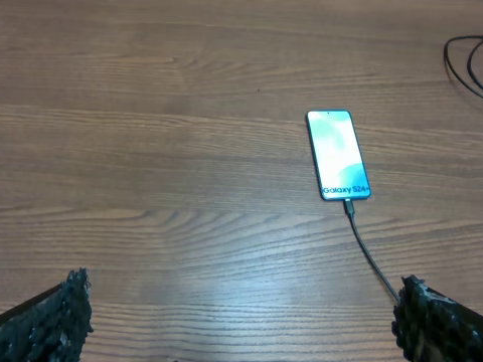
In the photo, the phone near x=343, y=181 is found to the right of the gripper.
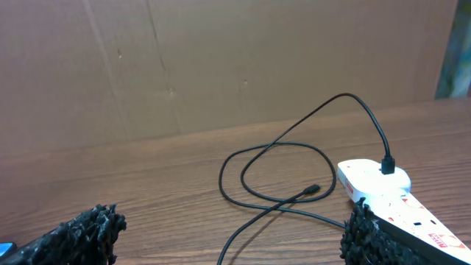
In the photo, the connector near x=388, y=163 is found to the right of the gripper.
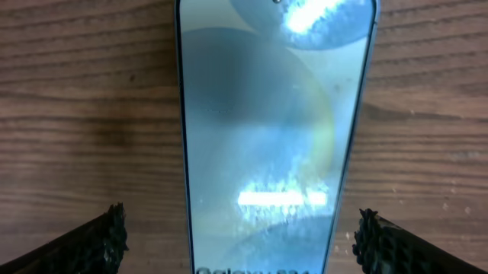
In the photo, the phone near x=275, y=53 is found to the right of the gripper.
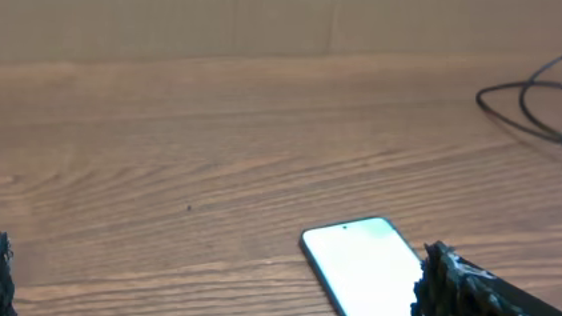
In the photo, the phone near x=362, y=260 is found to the right of the gripper.
